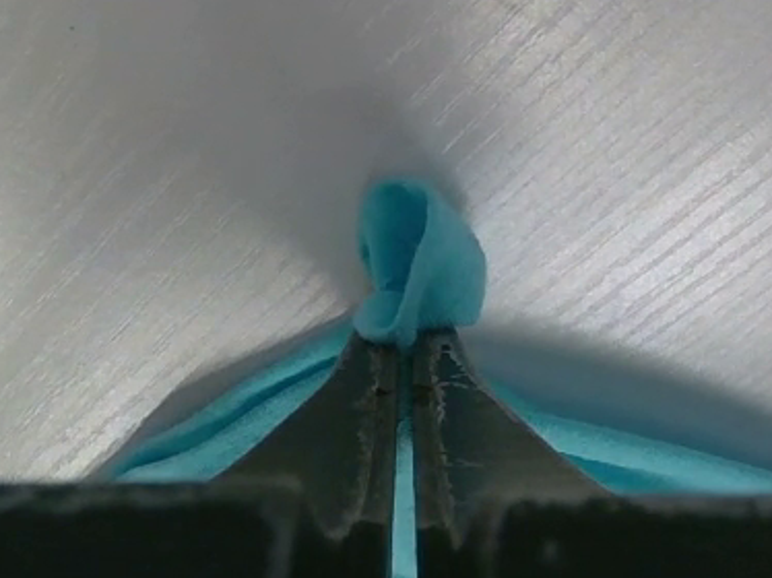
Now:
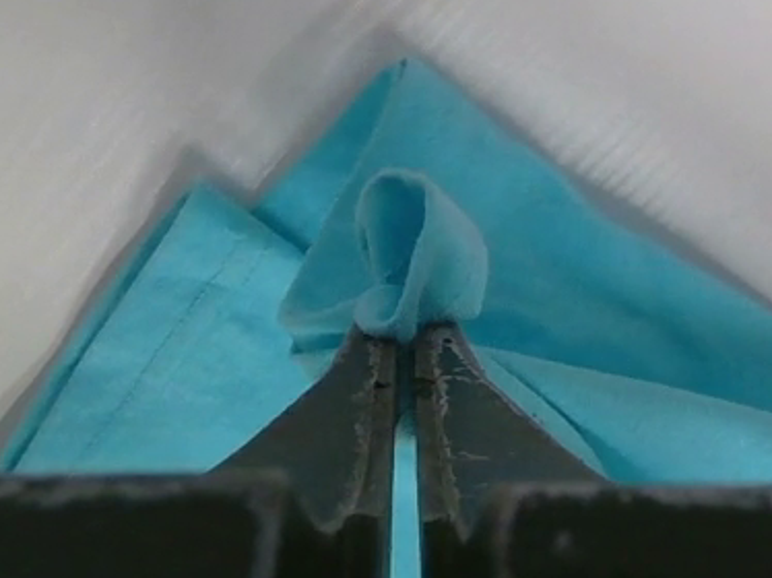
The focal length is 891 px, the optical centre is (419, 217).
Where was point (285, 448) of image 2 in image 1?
on the gripper
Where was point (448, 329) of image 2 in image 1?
on the gripper
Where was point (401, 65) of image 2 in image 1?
hidden
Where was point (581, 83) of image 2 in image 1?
hidden
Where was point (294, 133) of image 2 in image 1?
out of view
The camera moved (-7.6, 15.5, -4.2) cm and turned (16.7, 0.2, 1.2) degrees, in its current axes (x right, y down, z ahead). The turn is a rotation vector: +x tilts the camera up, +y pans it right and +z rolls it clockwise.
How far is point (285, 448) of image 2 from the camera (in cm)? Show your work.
In image 1: it moves with the camera, so can't triangulate
Estimated depth: about 8.7 cm
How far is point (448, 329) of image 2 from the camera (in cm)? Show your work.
In image 1: it moves with the camera, so can't triangulate
Estimated depth: about 13.0 cm
